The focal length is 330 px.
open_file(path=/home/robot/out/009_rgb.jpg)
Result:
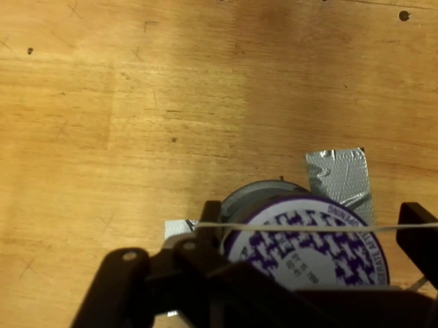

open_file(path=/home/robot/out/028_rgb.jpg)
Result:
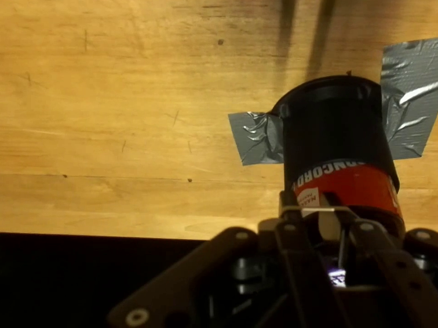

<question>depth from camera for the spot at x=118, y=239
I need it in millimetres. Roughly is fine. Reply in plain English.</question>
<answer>Maybe 747 millimeters.</answer>
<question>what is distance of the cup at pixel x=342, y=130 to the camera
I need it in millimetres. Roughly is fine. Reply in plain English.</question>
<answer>Roughly 221 millimeters.</answer>
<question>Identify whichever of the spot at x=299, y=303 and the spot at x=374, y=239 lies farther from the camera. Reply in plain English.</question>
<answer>I'd go with the spot at x=374, y=239.</answer>
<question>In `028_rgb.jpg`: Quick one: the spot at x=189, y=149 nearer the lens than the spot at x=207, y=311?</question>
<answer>No</answer>
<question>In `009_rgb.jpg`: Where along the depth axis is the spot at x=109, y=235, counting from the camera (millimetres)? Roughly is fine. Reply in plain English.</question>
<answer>About 268 millimeters from the camera.</answer>
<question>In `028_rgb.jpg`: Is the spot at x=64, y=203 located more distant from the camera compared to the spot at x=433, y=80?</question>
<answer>Yes</answer>
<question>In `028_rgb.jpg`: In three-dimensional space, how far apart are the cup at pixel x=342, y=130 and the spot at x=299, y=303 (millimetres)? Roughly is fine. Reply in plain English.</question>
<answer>Estimated: 168 millimeters.</answer>
